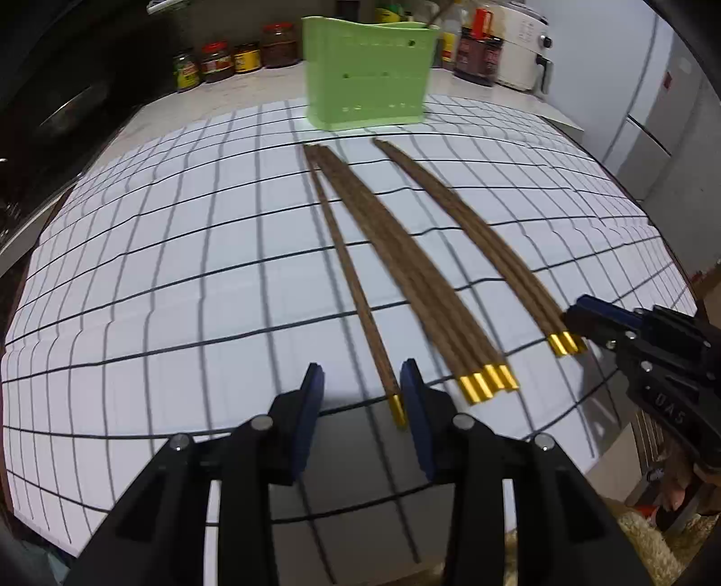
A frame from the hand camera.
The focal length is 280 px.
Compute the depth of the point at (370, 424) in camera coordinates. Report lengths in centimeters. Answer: 12.0
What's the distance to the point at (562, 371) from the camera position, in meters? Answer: 0.133
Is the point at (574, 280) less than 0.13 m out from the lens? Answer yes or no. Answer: no
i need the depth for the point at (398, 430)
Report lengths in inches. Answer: 4.7
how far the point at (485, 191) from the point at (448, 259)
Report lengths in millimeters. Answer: 102
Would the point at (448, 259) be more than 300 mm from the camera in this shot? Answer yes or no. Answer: no
